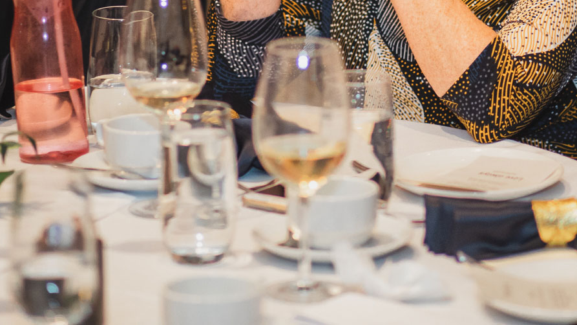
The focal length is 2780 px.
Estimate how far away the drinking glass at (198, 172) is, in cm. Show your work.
Opposite edges: (198, 100), (197, 263)
True size ≈ 13.1 cm
Size in pixels = √((198 − 197)² + (263 − 100)²) = 163 px
Depth = focal length × true size / size in pixels = 2780 × 13.1 / 163 = 223.4 cm
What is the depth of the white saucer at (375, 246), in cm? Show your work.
Opposite edges: (255, 240), (412, 236)
True size ≈ 12.9 cm
Size in pixels = √((412 − 255)² + (240 − 236)²) = 157 px
Depth = focal length × true size / size in pixels = 2780 × 12.9 / 157 = 228.4 cm
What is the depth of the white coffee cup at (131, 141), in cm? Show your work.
Opposite edges: (129, 113), (129, 178)
True size ≈ 5.6 cm
Size in pixels = 178 − 113 = 65 px
Depth = focal length × true size / size in pixels = 2780 × 5.6 / 65 = 239.5 cm
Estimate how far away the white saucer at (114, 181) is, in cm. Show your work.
Opposite edges: (84, 154), (155, 191)
True size ≈ 7.0 cm
Size in pixels = √((155 − 84)² + (191 − 154)²) = 80 px
Depth = focal length × true size / size in pixels = 2780 × 7.0 / 80 = 243.2 cm
